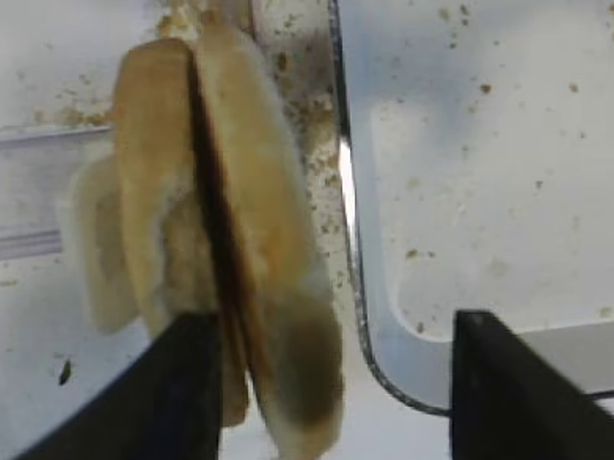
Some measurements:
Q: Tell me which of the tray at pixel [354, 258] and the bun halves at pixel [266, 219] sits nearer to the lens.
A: the bun halves
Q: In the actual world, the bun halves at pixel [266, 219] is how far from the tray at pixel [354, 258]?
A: 90 millimeters
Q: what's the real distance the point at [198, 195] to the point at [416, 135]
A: 95 millimeters
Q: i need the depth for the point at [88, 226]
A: 160 millimeters
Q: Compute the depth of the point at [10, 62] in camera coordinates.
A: 207 millimeters
